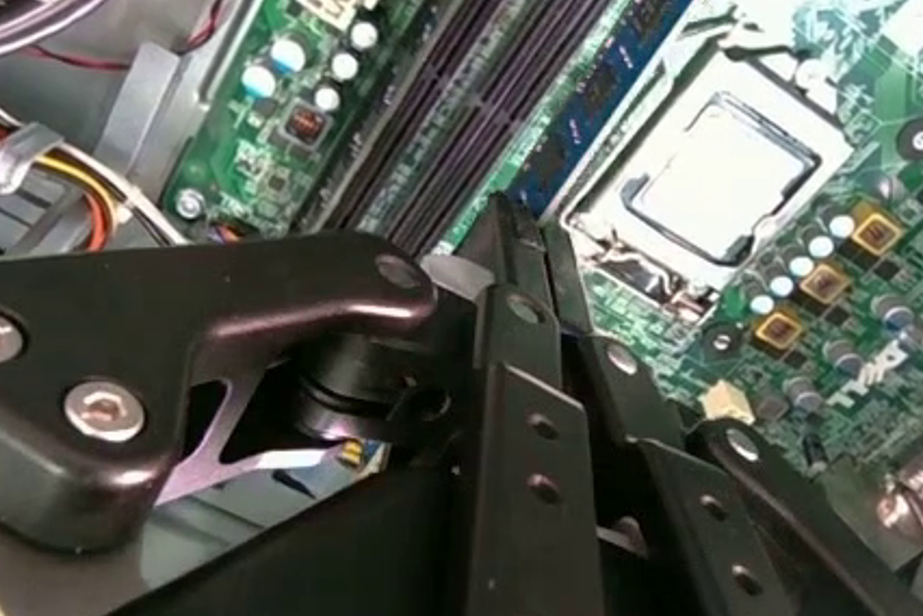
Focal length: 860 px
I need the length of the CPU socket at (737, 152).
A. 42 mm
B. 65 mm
B
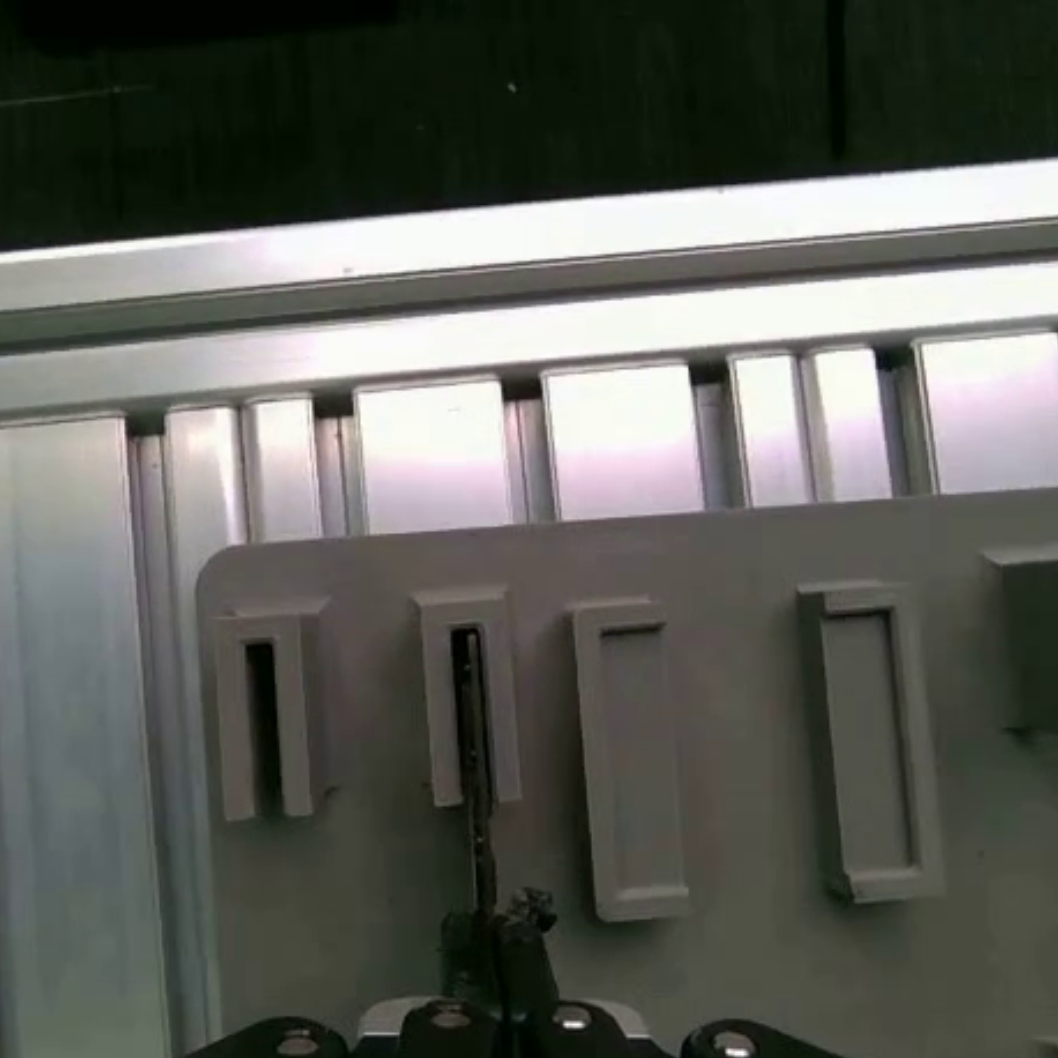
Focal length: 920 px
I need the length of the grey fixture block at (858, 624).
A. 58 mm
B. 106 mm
A
